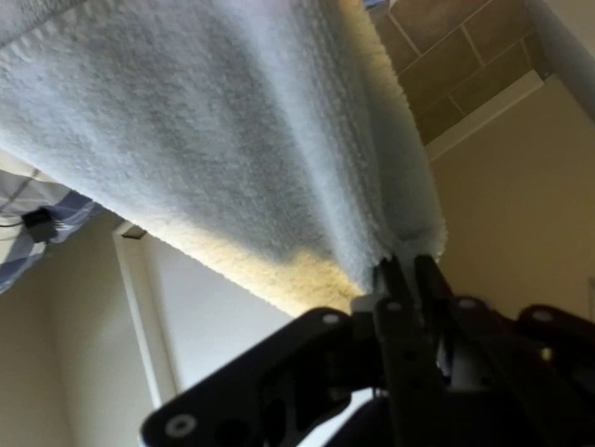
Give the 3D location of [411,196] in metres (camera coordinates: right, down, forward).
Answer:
(0.042, -0.010, 0.164)

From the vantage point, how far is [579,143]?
1.53m

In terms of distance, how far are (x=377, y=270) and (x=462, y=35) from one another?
1.45m

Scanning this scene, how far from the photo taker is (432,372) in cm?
9.0

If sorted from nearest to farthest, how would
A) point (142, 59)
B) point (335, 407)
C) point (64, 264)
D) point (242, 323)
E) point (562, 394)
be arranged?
point (562, 394) → point (335, 407) → point (142, 59) → point (242, 323) → point (64, 264)

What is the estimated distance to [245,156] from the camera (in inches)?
6.68

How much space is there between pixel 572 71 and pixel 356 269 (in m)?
1.50

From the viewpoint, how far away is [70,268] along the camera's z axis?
6.473 feet

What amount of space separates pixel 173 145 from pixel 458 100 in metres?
1.68

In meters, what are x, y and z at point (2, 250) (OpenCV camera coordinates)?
(-0.590, 0.054, 0.952)

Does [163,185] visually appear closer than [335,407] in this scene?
No

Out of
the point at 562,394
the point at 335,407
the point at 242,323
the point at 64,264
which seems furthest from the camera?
the point at 64,264

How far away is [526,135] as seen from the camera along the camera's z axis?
5.375ft

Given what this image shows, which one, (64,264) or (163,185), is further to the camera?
(64,264)

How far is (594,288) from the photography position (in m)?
1.45

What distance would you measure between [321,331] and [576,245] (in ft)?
5.48

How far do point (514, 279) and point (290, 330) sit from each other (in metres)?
1.68

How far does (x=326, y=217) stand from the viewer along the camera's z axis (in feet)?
0.54

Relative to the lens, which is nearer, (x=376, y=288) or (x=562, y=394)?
(x=562, y=394)

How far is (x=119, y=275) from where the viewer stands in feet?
5.83

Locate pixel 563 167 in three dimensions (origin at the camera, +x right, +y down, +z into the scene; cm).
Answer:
(93.6, -19.6, 154.7)

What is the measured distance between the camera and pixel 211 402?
90 millimetres

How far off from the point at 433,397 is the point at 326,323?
38 mm
